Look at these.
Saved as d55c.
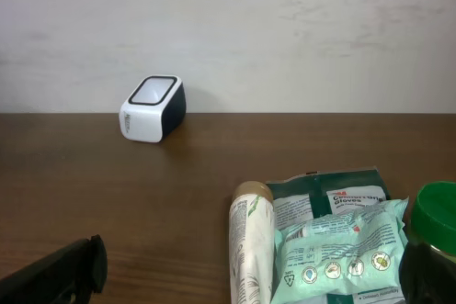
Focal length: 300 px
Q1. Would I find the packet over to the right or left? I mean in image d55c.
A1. right

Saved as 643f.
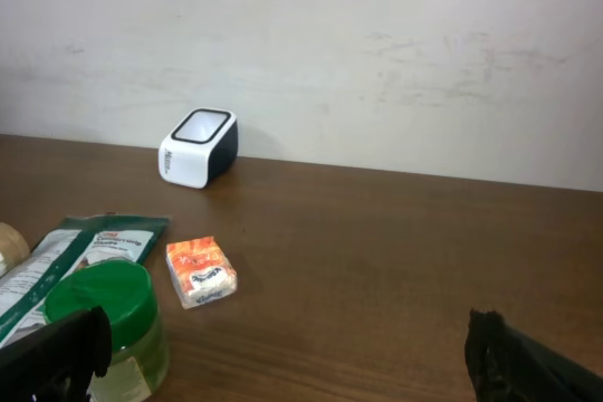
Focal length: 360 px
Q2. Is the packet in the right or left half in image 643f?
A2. left

